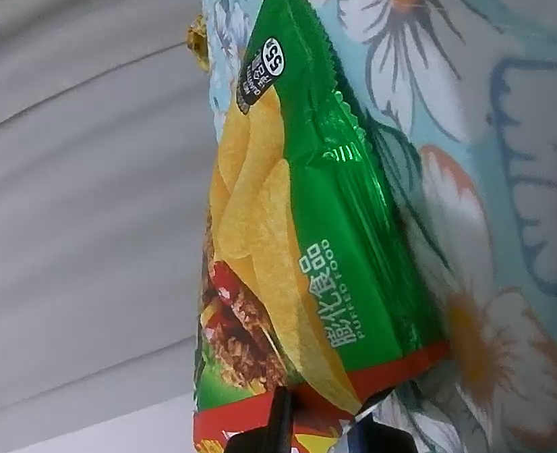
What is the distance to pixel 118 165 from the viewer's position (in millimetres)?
1098

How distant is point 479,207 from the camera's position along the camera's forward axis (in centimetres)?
7.2

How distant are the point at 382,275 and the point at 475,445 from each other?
0.186 ft

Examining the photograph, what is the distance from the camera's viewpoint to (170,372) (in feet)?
4.220

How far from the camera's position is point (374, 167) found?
10.2 cm

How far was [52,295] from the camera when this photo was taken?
1199mm

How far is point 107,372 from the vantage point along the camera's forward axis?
1.352 meters

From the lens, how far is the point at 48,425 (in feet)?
3.985

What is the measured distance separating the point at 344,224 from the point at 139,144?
3.583 feet

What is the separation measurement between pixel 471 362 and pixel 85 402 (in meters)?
1.501

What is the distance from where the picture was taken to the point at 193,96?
1.072 meters

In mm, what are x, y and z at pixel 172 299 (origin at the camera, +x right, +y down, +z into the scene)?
(-344, 227, 1304)

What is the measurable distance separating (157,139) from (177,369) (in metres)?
0.733

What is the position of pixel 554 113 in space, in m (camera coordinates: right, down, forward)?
(0.037, -0.017, 0.047)

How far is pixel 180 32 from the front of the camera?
1.002 metres

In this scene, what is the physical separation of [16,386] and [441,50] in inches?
68.06

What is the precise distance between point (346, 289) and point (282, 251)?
0.069ft

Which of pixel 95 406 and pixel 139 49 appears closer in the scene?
pixel 139 49

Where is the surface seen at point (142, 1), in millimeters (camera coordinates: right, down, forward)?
(-354, -590, 919)

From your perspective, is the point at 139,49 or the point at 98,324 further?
the point at 98,324
